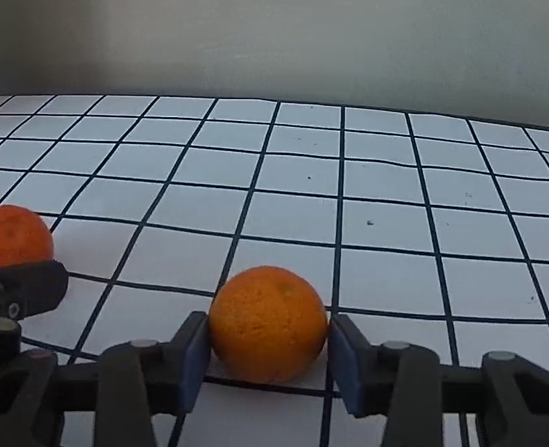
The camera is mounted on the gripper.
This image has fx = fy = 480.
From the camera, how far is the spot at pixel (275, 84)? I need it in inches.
about 15 inches

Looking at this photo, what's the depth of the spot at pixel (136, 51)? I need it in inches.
about 15 inches

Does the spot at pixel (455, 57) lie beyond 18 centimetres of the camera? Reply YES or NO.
YES

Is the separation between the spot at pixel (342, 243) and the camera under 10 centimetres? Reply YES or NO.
NO

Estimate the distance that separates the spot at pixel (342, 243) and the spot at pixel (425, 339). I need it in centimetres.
about 6 centimetres

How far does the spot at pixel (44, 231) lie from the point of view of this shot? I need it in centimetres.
about 19 centimetres

